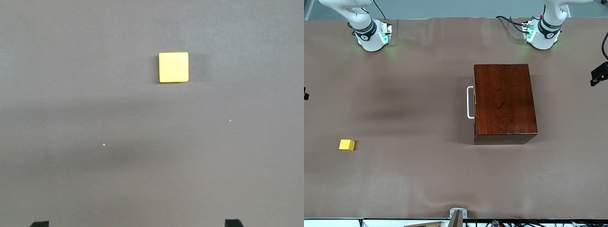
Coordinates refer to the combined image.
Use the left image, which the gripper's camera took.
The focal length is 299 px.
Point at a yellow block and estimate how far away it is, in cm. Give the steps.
Pixel: (173, 68)
Endpoints: (173, 52), (173, 82)
Apparent size = 82 - 52 = 30 px
Actual size: about 5.2 cm
Distance = focal length * actual size / apparent size = 299 * 5.2 / 30 = 51.8 cm
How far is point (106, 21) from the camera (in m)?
0.544
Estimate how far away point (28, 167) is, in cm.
59.9
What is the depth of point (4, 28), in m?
0.555
